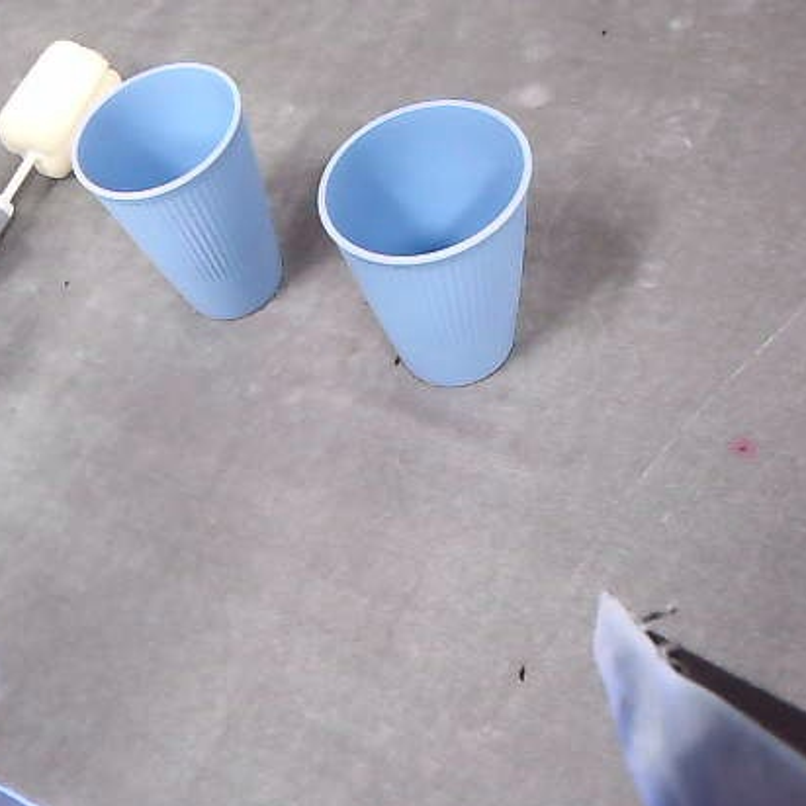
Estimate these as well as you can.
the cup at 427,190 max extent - 11.4 centimeters
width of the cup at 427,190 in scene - 7.7 centimeters
